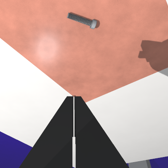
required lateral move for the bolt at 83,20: right
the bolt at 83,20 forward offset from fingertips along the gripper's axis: 18.7 centimeters
